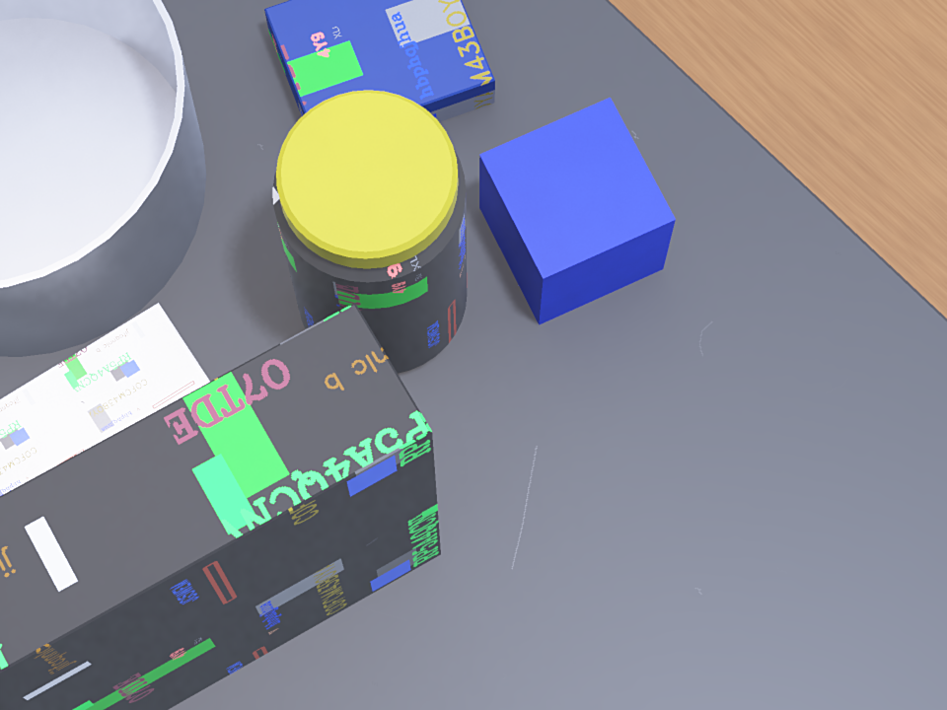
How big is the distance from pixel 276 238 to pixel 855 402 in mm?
265

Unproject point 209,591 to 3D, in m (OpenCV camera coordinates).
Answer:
(-0.092, 0.083, 0.749)

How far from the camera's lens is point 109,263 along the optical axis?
872 millimetres

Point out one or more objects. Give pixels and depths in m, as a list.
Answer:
- jar (376,221): 0.796 m

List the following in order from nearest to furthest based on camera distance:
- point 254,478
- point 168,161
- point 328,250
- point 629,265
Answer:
point 254,478
point 328,250
point 168,161
point 629,265

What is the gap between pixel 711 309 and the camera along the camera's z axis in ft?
3.086

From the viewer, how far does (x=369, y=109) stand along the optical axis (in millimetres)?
810

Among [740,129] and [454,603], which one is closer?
[454,603]

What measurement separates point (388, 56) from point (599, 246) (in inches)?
5.56

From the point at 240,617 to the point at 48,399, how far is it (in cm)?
12.2

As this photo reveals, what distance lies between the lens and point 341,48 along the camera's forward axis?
37.43 inches

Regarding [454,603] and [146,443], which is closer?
[146,443]

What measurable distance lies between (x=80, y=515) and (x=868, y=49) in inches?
49.25

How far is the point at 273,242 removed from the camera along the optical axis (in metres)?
0.950

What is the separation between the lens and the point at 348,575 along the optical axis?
0.846 metres

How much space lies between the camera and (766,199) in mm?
956

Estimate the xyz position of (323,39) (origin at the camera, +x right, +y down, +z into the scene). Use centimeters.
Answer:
(-6.7, -14.0, 95.2)

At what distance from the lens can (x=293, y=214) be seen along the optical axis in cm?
79.7
